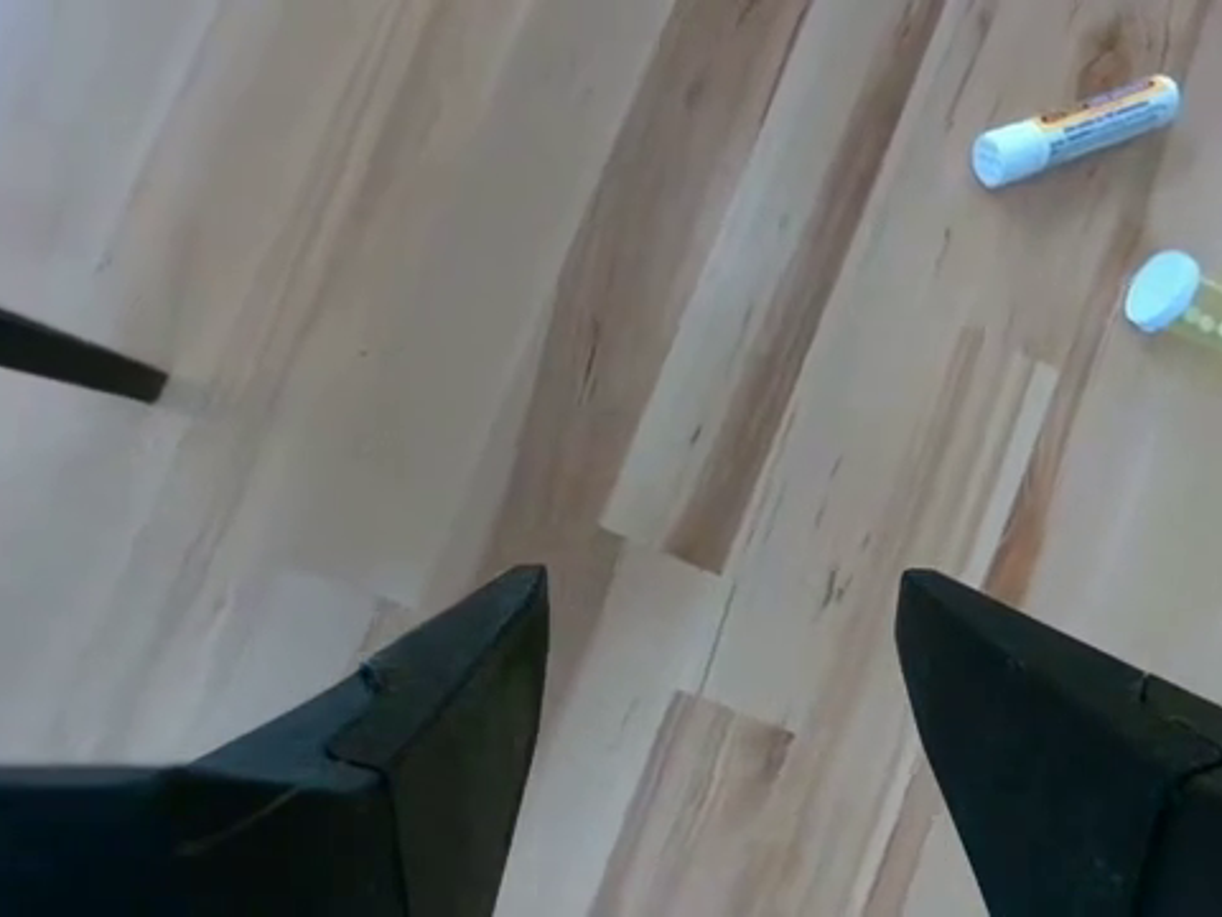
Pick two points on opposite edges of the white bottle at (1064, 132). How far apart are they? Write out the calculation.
True span ≈ 7.5 cm
Edge pixels: (972, 166), (1181, 91)
Span in the image = √((1181 − 972)² + (166 − 91)²) = 222 px
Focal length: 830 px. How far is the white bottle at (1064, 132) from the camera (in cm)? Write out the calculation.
Distance from the camera = focal length × true span / span in the image = 830 × 7.5 / 222 = 28.0 cm
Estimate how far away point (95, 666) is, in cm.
25.2
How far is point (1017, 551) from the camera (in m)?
0.286
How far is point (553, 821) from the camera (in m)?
0.266
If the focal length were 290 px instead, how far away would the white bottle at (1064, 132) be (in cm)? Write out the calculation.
Distance from the camera = focal length × true span / span in the image = 290 × 7.5 / 222 = 9.8 cm
